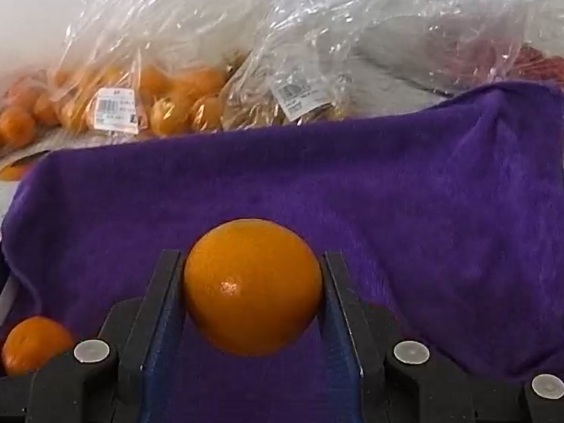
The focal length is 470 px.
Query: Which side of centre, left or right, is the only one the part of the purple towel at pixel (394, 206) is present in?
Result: right
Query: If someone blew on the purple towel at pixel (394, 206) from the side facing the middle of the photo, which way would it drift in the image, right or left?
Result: right
